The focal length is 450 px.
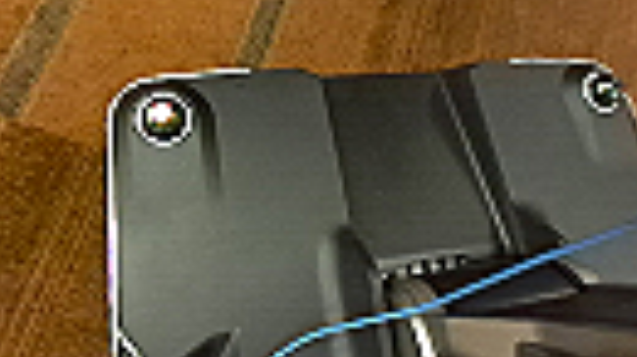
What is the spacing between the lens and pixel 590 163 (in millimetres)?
545

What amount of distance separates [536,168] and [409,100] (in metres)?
0.17

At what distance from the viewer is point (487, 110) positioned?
1.741 ft

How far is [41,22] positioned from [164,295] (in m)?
0.56

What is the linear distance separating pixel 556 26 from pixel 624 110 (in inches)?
18.82

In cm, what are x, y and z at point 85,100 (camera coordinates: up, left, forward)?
(12.4, 36.8, 68.6)

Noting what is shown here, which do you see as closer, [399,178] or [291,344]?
[291,344]

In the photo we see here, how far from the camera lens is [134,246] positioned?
1.311 feet

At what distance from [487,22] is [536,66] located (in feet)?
1.33

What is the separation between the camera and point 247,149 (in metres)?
0.45

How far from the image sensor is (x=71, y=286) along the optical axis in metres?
0.64

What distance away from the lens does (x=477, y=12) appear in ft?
3.03

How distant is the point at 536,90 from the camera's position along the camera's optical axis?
0.56 meters

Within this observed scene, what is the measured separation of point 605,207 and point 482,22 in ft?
1.74

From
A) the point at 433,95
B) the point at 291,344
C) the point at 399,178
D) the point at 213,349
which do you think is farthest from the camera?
the point at 433,95

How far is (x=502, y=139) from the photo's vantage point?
52.2 centimetres

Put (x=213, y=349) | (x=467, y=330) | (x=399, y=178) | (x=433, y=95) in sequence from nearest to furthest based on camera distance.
1. (x=213, y=349)
2. (x=467, y=330)
3. (x=399, y=178)
4. (x=433, y=95)

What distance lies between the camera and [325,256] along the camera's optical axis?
16.71 inches

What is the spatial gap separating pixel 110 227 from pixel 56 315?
1.075 ft

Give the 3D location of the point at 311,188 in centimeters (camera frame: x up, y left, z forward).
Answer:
(-1.0, 0.8, 44.7)

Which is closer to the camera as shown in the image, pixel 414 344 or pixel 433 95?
pixel 414 344

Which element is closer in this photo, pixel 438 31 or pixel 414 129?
pixel 414 129

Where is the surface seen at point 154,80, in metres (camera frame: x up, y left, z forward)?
(0.100, 0.167, 0.443)
